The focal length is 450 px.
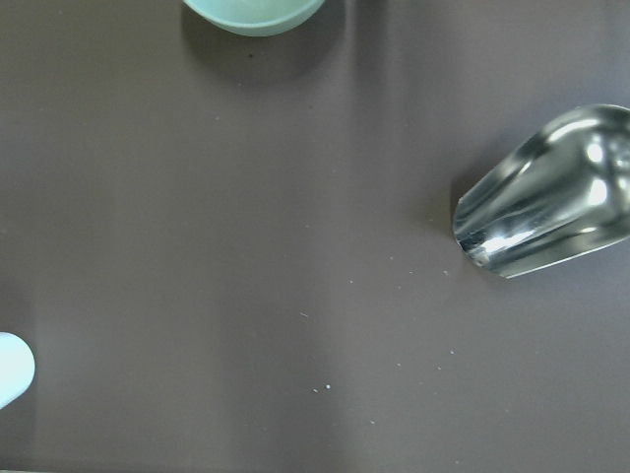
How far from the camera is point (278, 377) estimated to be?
371mm

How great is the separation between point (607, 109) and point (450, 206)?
125 millimetres

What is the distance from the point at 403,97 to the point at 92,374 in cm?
34.5

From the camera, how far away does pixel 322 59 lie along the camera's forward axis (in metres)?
0.370

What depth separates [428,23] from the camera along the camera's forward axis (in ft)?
1.195

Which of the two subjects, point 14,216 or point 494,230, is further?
point 14,216

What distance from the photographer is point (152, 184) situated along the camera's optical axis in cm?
38.0

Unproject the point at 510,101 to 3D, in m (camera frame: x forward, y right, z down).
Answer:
(0.359, 0.153, -0.106)

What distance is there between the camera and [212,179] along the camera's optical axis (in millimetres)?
376

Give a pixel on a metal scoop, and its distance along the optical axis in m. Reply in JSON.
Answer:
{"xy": [551, 193], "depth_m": 0.326}

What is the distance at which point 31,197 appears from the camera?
38.7cm

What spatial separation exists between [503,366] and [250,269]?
0.215 metres

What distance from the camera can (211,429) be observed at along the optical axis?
375mm

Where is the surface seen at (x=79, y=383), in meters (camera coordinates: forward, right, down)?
(0.383, -0.200, 0.125)

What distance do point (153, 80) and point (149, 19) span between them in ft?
0.170

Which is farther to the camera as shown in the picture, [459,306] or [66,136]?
[66,136]

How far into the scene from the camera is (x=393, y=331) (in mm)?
365

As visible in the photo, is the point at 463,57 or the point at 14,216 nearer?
the point at 463,57
